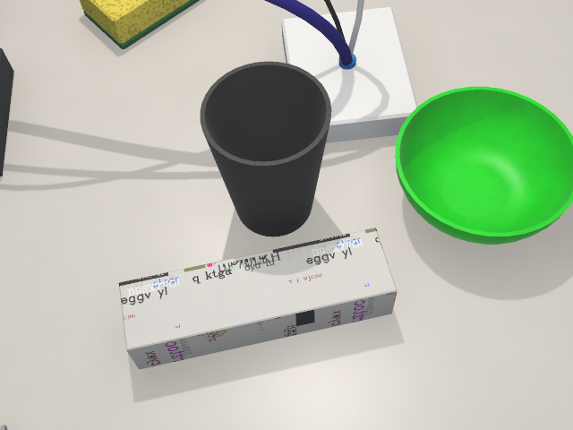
Q: Calculate the distance from the bowl at (x=487, y=165) to the box at (x=256, y=298). (Unit: cm)
A: 21.1 centimeters.
Q: the box at (x=256, y=298) further than 70 centimeters from cam
Answer yes or no.
A: No.
Q: So how far is the cup at (x=268, y=130) from the spot at (x=292, y=189) in cm?
A: 6.9 centimeters.
Q: For this image, determine the depth of the bowl at (x=487, y=165). (Unit: cm)
A: 54.6 centimeters.
Q: What distance separates the cup at (x=268, y=130) from the camera in cm?
A: 51.3 centimeters.
Q: What's the as-the-crow-flies distance from the spot at (x=239, y=143) to the spot at (x=491, y=228) in cm?
A: 18.9 centimeters.
Q: Please determine whether the spot at (x=492, y=28) is closer to the camera than the spot at (x=239, y=143). Answer yes or no.
A: No.
